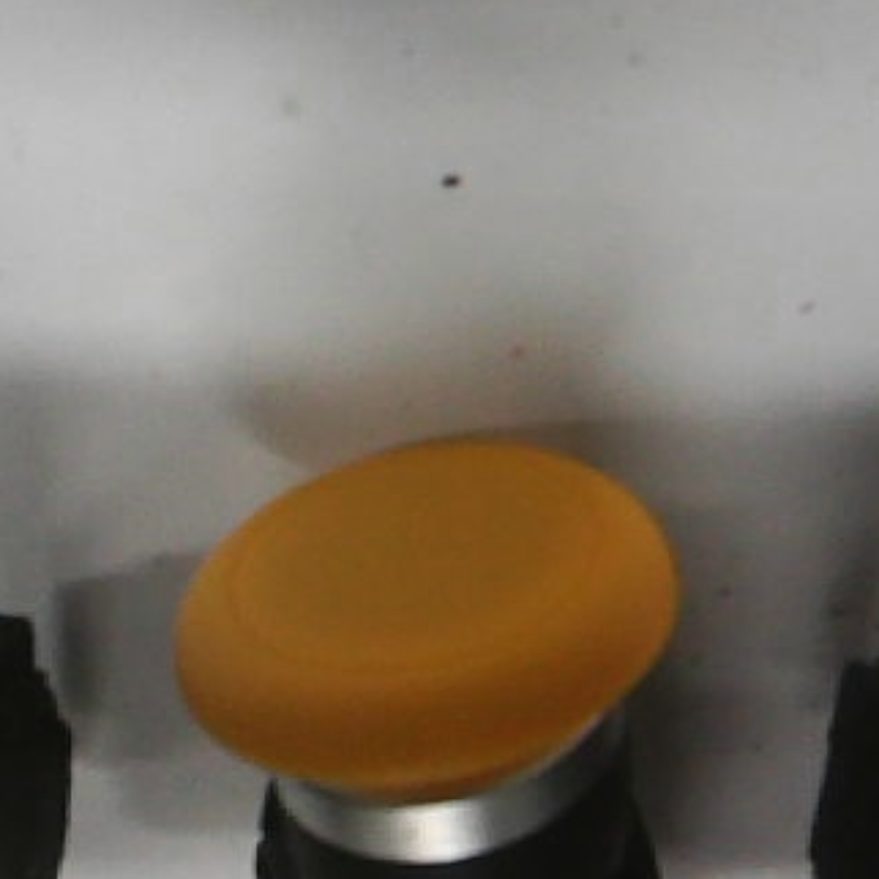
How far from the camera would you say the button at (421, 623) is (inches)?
3.6 inches
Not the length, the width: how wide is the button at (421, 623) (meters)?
0.036 meters
